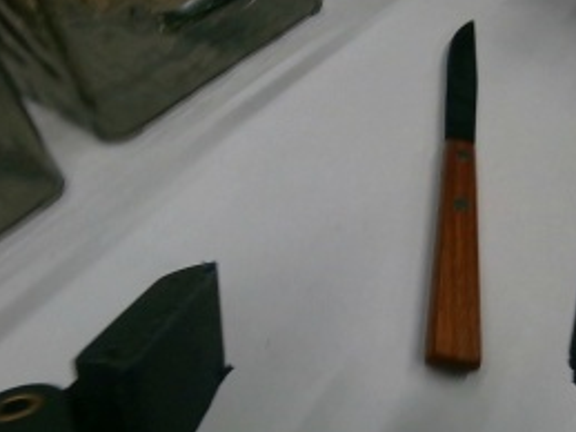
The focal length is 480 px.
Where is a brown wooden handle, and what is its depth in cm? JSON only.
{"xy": [452, 352], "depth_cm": 14.0}
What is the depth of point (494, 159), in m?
0.204
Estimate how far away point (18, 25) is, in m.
0.166
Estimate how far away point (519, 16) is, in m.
0.280
